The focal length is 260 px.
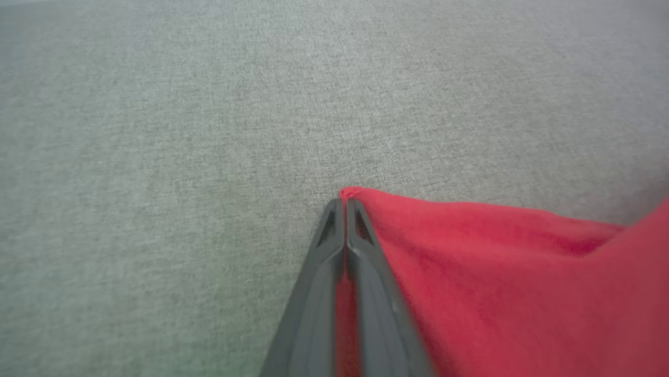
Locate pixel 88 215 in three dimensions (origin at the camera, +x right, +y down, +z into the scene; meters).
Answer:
(-0.087, 0.006, 0.085)

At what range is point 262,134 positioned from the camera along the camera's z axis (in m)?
0.10

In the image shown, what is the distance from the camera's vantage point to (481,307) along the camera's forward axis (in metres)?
0.08

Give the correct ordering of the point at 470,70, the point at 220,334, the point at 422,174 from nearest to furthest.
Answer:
the point at 220,334 → the point at 422,174 → the point at 470,70

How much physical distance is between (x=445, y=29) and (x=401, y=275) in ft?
0.48

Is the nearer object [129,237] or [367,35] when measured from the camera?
[129,237]

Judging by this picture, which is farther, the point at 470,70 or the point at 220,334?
the point at 470,70

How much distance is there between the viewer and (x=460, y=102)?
12.1 cm

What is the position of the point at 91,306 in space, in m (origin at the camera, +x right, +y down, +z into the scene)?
(-0.077, 0.033, 0.075)

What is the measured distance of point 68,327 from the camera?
0.07 m

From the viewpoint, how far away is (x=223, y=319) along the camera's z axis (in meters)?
0.08

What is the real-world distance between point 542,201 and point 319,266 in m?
0.10

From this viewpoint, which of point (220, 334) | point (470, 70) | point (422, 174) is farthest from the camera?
point (470, 70)

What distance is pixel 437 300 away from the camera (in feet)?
0.28

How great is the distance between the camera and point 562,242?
0.10 meters

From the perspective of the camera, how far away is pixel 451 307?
0.273 feet

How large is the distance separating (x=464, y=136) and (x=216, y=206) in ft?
0.35

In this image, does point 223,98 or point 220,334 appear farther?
point 223,98

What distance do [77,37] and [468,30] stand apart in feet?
0.71

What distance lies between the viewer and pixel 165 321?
75mm

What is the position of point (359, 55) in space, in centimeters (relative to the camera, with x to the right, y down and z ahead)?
(1.2, -7.3, 12.8)

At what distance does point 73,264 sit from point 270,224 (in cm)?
6.6

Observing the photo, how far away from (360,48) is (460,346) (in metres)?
0.14
